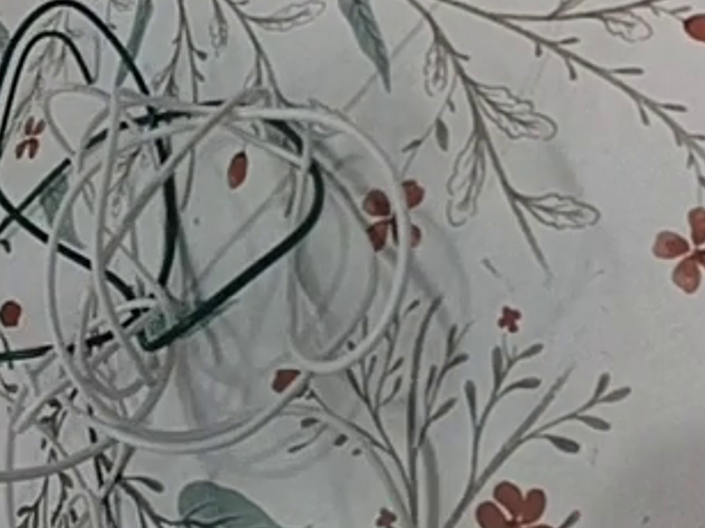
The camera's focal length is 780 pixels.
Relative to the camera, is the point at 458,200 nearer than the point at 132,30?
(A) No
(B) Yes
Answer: B
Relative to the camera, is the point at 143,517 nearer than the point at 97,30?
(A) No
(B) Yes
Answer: B
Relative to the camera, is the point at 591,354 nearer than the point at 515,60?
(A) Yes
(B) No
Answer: A
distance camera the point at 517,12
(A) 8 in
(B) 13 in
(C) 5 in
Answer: C
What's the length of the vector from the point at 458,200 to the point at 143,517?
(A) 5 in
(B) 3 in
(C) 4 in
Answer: C
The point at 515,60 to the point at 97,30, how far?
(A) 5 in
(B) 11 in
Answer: A
